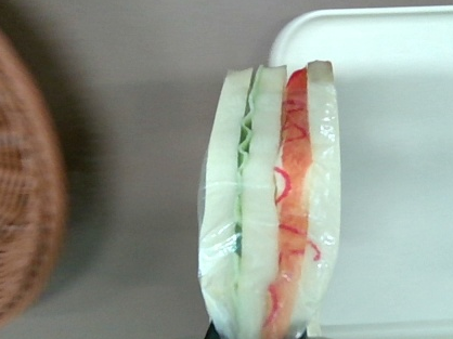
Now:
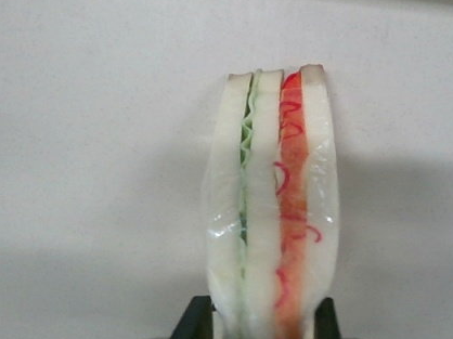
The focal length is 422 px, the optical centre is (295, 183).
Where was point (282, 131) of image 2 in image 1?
moved
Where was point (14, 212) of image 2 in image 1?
[353, 192]
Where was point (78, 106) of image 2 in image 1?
[403, 114]
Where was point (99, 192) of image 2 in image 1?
[413, 171]
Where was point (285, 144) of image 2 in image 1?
moved
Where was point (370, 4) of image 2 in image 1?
out of view
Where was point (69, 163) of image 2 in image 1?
[394, 153]
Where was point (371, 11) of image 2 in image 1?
out of view
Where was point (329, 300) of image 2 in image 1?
on the gripper
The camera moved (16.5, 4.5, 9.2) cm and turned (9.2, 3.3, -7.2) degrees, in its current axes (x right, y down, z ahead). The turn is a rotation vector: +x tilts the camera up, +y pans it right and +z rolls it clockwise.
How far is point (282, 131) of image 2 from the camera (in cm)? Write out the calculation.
Match in image 1: it moved, so can't triangulate
Estimated depth ≈ 16.0 cm
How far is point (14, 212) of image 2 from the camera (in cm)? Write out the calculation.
Match in image 1: (353, 192)
Lens distortion: small
With the camera's turn undone = (353, 192) rotated by (-9.2, -3.3, 7.2) degrees = (323, 266)
Shift in x = 323 − 14 = 309 px
Pixels from centre = 323 − 295 = 28 px
Depth = (focal length × move right − pixels from centre × move ahead) / shift = (422 × 16.5 − 28 × 9.2) / 309 = (6963 − 257.6) / 309 = 6705.4 / 309 = 21.7 cm
